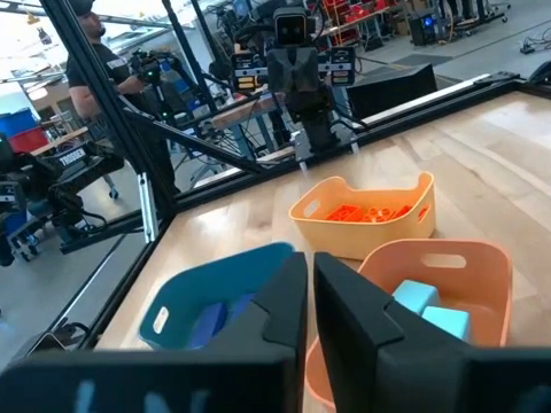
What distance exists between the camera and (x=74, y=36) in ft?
2.17

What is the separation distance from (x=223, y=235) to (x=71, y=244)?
1.449 feet

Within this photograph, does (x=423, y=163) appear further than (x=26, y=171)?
No

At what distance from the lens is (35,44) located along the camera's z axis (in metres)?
4.40

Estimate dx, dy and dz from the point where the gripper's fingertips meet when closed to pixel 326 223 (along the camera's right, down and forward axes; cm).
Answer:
(4.1, 0.0, 27.3)

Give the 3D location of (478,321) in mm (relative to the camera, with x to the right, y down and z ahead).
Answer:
(151, 86, 272)

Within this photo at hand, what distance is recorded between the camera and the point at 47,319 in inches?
101.63

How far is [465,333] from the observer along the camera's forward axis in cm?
23.8

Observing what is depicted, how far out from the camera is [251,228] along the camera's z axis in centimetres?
58.6

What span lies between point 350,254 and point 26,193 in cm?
67.0

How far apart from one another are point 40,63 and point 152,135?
4815 mm

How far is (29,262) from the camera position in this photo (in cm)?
389.7

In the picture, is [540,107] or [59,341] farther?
[540,107]

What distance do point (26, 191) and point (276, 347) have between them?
0.84m

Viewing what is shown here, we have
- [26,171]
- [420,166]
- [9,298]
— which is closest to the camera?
[420,166]

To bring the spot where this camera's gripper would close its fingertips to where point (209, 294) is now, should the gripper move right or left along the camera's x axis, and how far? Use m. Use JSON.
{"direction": "left", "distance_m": 0.085}

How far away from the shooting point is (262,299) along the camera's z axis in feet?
0.24

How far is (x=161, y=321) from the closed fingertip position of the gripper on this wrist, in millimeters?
312

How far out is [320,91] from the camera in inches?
26.98

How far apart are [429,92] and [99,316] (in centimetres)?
249.9

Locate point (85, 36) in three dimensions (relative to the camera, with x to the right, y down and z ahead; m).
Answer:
(-0.350, -0.314, 0.676)

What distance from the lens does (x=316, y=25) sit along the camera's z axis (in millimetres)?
579

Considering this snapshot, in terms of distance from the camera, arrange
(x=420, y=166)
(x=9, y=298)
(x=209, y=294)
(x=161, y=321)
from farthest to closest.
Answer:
(x=9, y=298) > (x=420, y=166) > (x=209, y=294) > (x=161, y=321)

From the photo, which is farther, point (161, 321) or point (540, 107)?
point (540, 107)

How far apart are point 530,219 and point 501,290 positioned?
135mm

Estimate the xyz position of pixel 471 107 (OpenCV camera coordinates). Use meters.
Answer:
(0.370, -0.187, 0.687)

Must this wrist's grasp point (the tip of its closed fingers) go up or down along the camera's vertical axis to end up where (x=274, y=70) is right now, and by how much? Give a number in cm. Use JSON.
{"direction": "up", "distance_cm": 21.2}
